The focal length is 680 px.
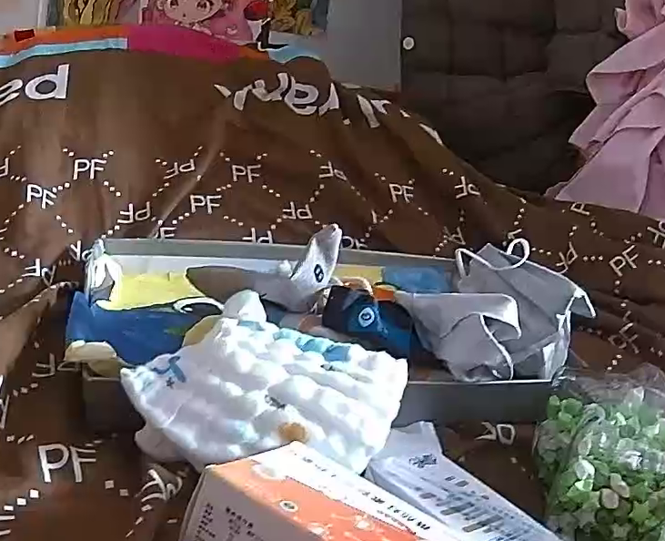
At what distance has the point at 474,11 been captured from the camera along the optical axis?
98.9cm

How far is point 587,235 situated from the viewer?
2.271 feet

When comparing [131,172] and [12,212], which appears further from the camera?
[131,172]

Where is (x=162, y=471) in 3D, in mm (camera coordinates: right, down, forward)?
(-81, 95, 308)

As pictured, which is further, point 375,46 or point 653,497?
point 375,46

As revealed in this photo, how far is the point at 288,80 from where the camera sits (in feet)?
2.753

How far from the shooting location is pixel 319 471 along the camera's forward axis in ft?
0.973

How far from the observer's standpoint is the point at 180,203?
673mm

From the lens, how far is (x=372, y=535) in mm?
252

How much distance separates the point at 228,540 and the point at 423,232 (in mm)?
530

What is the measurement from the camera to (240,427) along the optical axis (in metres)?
0.322

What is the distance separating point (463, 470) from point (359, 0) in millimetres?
1141

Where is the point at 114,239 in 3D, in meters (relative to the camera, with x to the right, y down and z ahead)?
(-0.187, -0.030, 0.570)

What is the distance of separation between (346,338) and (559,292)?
0.153 meters

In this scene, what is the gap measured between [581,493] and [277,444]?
0.164m

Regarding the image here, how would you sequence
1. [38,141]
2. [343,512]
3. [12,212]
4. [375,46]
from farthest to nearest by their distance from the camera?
[375,46], [38,141], [12,212], [343,512]

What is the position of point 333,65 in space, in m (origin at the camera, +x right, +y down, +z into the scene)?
(0.011, -0.411, 1.320)

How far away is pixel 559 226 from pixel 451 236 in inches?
4.78

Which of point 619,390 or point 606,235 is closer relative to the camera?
point 619,390

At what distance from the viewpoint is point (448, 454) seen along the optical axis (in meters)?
0.400

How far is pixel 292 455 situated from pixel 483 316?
0.531 feet

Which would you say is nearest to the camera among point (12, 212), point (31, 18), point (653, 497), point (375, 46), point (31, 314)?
point (653, 497)

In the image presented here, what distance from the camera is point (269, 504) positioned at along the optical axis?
9.74 inches
